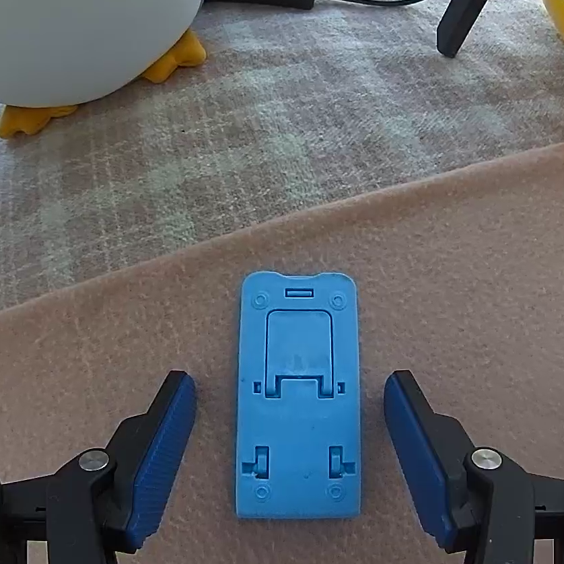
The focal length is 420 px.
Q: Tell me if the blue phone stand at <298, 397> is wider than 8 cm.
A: Nope
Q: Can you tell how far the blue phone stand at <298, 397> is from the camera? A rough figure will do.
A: It's 0.12 m away.
